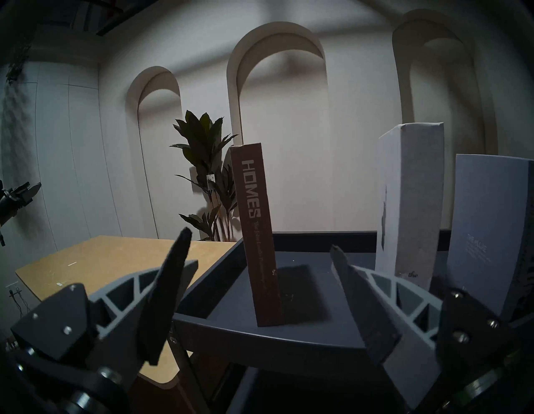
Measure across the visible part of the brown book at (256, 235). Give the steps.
True size ≈ 4.0 cm
Edges: (242, 237), (272, 233)
Size in the image = √((272 − 242)² + (237 − 233)²) = 30 px
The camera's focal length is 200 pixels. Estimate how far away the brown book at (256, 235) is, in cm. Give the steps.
Depth = focal length × true size ÷ size in the image = 200 × 4.0 ÷ 30 = 26.7 cm
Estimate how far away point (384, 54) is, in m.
1.20
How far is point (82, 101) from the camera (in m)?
1.82
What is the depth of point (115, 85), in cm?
193.0
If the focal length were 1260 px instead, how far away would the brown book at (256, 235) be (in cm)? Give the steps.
Depth = focal length × true size ÷ size in the image = 1260 × 4.0 ÷ 30 = 168.0 cm
